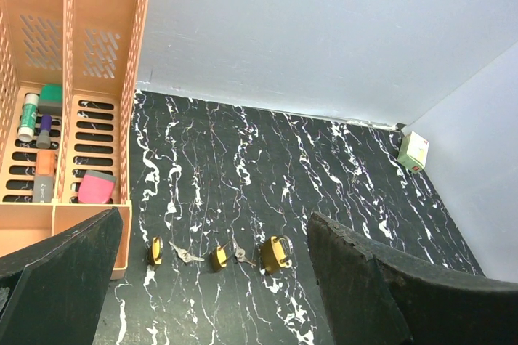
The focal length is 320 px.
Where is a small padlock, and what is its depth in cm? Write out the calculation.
Location: (274, 250)
Opposite edges: (271, 237), (281, 267)
Size in the image = √((281 - 271)² + (267 - 237)²) = 32 px
Real size ≈ 4.5 cm
Depth = focal length × real size / size in the image = 320 × 4.5 / 32 = 45.0 cm
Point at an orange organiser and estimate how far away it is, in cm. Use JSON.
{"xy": [5, 46], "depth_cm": 41.3}
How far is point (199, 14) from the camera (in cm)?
52.5
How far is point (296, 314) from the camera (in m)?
0.469
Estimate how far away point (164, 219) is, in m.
0.477
